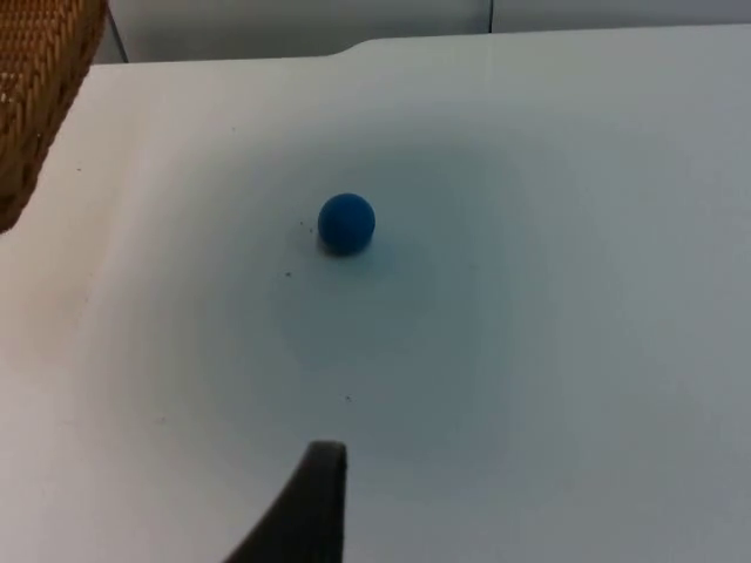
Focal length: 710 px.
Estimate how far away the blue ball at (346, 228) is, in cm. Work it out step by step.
Physical size ~ 4.4 cm
Opposite edges: (346, 194), (346, 255)
Size in pixels = 255 - 194 = 61 px
Distance = focal length * physical size / size in pixels = 710 * 4.4 / 61 = 51.2 cm
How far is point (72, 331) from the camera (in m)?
0.50
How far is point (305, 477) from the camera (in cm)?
10.1
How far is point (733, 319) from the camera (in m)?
0.47
